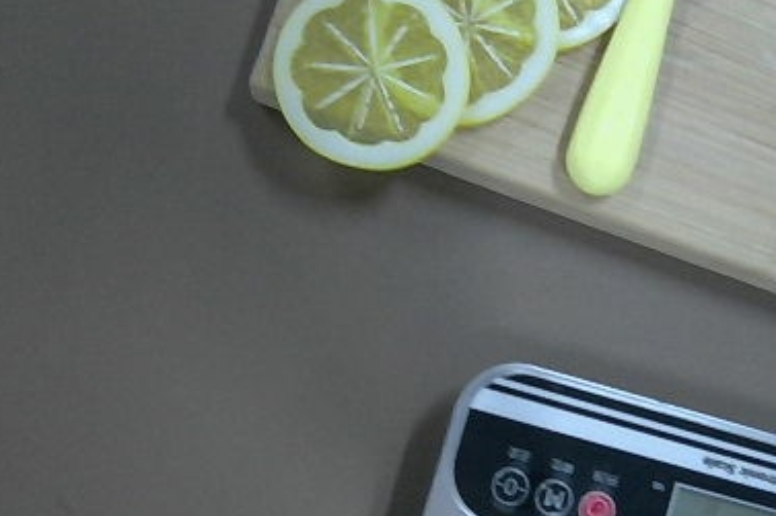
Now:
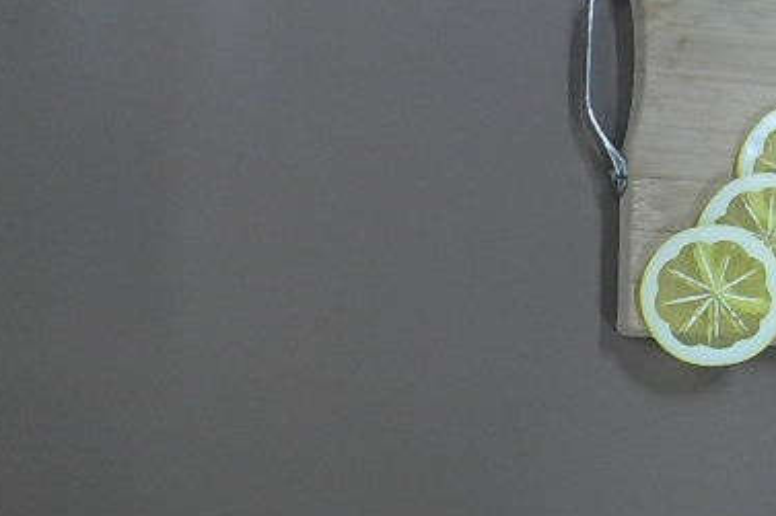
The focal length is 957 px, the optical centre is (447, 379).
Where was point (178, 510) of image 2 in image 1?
out of view
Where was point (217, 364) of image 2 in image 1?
out of view
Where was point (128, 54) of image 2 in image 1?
out of view
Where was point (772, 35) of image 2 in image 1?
out of view
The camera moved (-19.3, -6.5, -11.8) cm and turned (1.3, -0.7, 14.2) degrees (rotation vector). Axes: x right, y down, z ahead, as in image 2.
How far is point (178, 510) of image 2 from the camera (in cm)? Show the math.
Match in image 1: out of view, so can't triangulate
Estimated depth: about 38.3 cm
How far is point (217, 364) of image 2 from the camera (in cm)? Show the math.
Match in image 1: out of view, so can't triangulate
Estimated depth: about 39.0 cm
